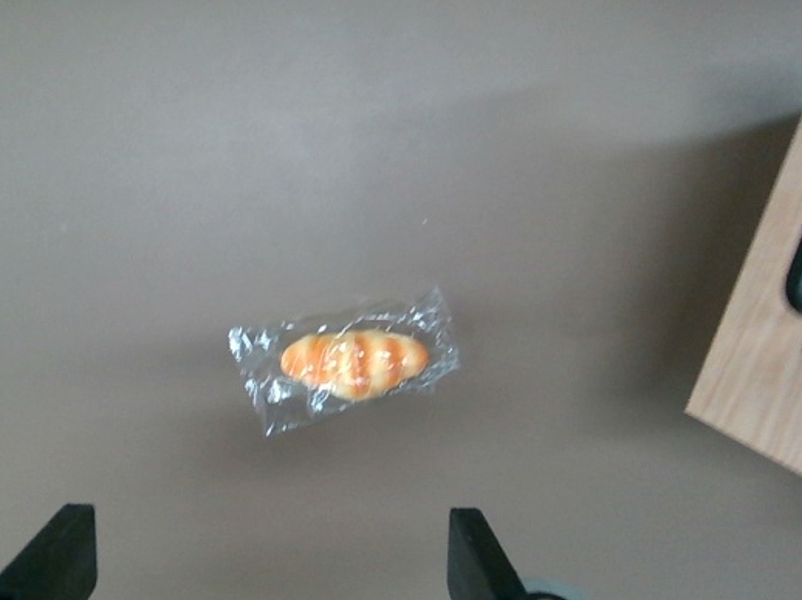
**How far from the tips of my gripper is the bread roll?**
Roughly 37 centimetres

